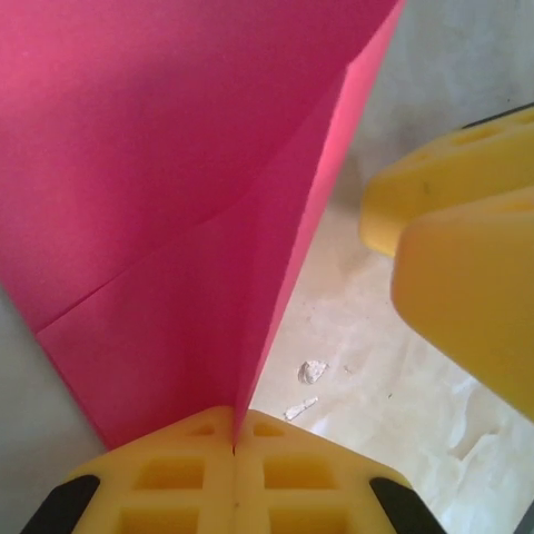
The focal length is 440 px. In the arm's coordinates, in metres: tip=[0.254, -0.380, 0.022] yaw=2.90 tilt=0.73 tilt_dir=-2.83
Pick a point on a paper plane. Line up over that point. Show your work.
Paper plane: at (159, 166)
Spot straight below the gripper: (218, 420)
Offset right in the picture ≈ -0.014 m
Offset up in the picture ≈ 0.055 m
Picture right, in the arm's axes = (cos(yaw), sin(yaw)) = (cos(2.90), sin(2.90)) = (-0.971, 0.239)
Picture up, in the arm's axes = (-sin(yaw), cos(yaw)) = (-0.239, -0.971)
Move = offset right × picture right + offset up × picture up = -0.014 × (-0.971, 0.239) + 0.055 × (-0.239, -0.971) = (0.000, -0.057) m
Target = tip + move = (0.254, -0.380) + (0.000, -0.057) = (0.254, -0.437) m
Distance to move = √(0.000² + (-0.057)²) = 0.057 m
Lined up to begin with (within 0.02 m)? 0.057 ≥ 0.02, so no
